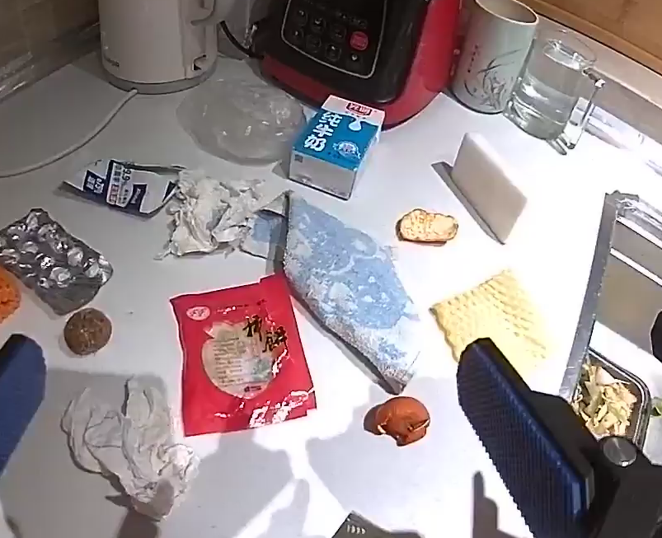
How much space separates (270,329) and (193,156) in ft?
0.710

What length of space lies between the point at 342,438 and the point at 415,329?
3.80 inches

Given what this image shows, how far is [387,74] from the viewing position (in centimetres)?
50.2

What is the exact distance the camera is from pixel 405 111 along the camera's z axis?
1.794ft

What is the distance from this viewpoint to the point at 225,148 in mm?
479

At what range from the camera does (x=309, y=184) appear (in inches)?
18.99

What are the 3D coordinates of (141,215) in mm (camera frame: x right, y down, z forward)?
(-170, -47, 432)

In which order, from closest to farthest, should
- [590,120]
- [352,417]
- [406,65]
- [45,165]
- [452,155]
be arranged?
[352,417] → [45,165] → [406,65] → [452,155] → [590,120]

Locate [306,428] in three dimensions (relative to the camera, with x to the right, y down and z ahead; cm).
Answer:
(-1.5, 11.2, 34.4)

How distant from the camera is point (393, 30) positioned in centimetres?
47.0

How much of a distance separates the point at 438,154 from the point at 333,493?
378 mm

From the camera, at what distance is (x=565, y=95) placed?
1.820 feet

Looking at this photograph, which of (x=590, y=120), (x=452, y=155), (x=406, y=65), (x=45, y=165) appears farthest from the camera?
(x=590, y=120)

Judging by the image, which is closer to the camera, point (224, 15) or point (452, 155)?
point (224, 15)

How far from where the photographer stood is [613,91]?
1.922 ft

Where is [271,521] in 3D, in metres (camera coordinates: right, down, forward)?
(-0.032, 0.165, 0.299)

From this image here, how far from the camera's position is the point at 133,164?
18.48 inches

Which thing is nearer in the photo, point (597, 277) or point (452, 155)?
point (597, 277)

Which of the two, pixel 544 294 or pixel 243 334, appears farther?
pixel 544 294

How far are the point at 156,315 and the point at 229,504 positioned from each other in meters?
0.157

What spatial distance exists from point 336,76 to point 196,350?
331 millimetres

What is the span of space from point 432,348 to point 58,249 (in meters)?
0.321

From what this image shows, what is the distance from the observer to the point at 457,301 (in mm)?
415
